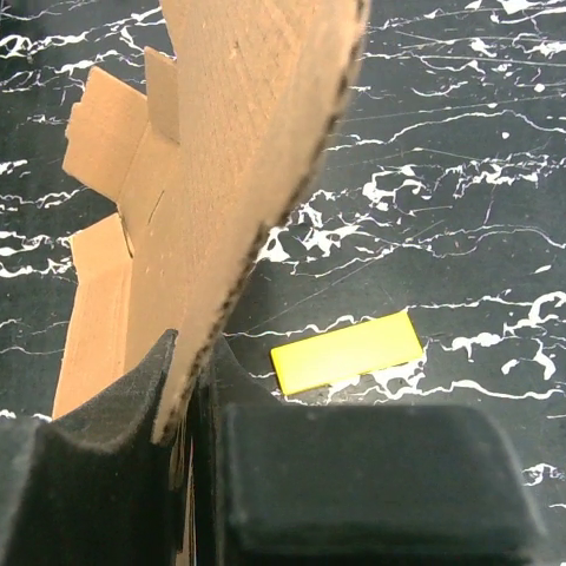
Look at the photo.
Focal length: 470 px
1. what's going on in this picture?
a dark gripper is holding a piece of cut brown cardboard above a black surface with white marbling, with a yellow rectangular block lying nearby.
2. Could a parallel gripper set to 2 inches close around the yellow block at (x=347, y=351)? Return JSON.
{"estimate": true}
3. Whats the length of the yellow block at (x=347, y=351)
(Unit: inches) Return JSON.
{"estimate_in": 3.5}
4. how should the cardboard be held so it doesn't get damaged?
gently, without crushing or bending it
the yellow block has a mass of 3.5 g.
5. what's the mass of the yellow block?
3.5 g
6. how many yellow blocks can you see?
there's just one yellow block.
